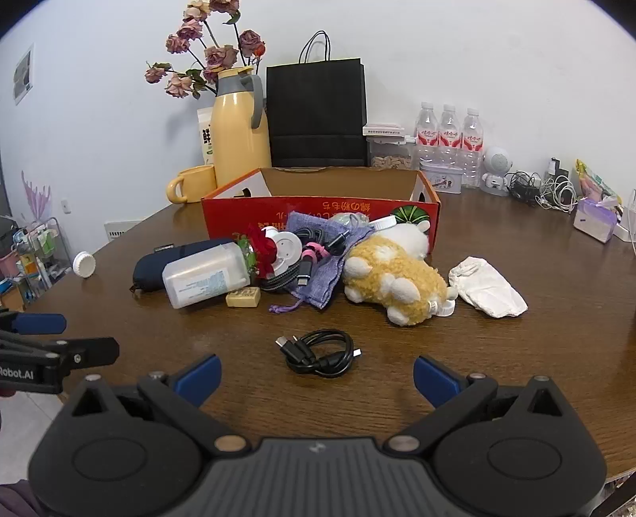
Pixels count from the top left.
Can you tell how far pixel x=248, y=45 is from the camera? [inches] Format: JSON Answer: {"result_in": 19.9}
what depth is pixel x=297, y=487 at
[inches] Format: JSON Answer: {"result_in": 1.7}
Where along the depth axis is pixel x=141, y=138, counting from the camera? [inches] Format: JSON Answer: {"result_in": 34.9}
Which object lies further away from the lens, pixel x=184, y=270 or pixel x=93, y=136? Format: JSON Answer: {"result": "pixel x=93, y=136"}
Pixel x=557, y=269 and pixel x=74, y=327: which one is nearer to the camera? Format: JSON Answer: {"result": "pixel x=74, y=327"}
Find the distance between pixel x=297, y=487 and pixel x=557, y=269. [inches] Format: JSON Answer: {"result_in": 18.2}
